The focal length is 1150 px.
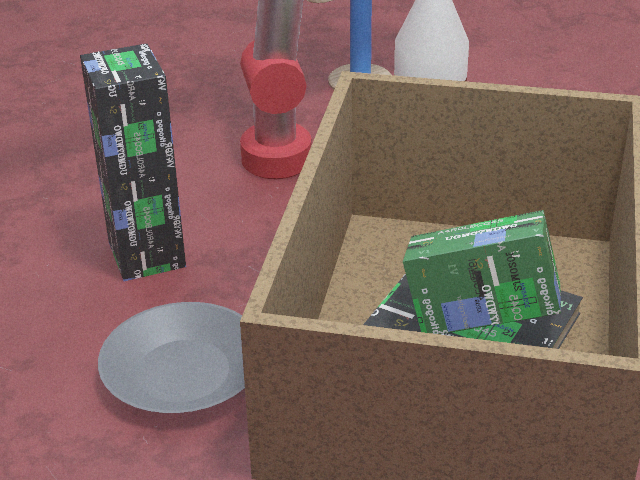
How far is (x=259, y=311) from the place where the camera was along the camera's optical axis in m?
0.856

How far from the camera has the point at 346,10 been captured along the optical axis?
5.500 feet

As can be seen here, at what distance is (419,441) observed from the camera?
0.881 meters

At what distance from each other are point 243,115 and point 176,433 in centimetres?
54.9

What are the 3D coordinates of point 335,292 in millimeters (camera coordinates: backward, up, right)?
(-1140, -52, 15)

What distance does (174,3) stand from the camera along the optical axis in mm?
1706

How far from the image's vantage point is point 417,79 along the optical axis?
3.758 feet

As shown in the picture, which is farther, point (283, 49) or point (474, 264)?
point (283, 49)

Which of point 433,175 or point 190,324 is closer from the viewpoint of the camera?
point 190,324

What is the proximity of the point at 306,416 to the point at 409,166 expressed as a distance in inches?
15.28

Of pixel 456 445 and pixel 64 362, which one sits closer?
pixel 456 445

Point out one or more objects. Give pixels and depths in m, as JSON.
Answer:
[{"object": "box", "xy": [135, 159], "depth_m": 1.088}]

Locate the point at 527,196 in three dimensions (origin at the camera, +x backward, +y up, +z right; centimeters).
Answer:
(-118.9, 4.5, 21.5)

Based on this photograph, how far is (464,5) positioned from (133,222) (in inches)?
29.81

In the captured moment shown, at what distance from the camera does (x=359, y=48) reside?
1453 millimetres

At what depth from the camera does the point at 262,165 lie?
1.301 meters

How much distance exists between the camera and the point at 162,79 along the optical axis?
105.2 centimetres

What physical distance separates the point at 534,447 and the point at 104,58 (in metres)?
0.536
